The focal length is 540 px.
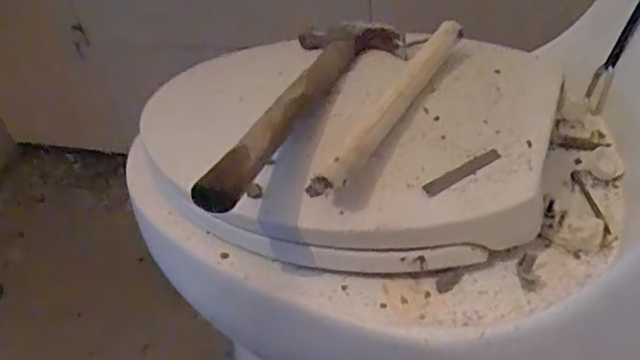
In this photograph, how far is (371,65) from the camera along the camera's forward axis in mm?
526

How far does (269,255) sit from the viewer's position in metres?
0.451

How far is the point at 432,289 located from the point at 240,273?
0.157 meters

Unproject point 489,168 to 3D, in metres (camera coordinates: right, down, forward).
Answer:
(0.132, -0.009, 0.422)

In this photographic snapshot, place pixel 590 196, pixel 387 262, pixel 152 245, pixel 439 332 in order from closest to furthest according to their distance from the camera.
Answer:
pixel 439 332 < pixel 387 262 < pixel 590 196 < pixel 152 245

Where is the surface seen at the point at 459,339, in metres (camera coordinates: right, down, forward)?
(0.093, 0.107, 0.364)

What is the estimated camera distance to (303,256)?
43.7 centimetres

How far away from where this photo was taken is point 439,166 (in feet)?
1.404

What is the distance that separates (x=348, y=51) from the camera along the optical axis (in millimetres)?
549

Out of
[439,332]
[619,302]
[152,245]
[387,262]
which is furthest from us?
[152,245]

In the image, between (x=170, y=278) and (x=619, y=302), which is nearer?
(x=619, y=302)

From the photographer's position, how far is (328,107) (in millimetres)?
465

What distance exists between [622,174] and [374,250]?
0.250 metres

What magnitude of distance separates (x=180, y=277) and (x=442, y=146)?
290 millimetres

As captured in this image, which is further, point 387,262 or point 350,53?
point 350,53

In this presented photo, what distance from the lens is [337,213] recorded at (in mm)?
409

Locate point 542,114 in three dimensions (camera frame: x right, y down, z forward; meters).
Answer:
(0.193, -0.056, 0.470)

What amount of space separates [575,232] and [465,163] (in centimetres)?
10.4

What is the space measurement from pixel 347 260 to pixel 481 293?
0.104 m

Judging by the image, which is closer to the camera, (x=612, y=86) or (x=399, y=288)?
(x=399, y=288)

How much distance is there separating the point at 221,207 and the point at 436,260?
166mm

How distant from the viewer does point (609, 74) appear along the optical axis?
0.554 metres

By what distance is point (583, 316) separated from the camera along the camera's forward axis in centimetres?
30.0
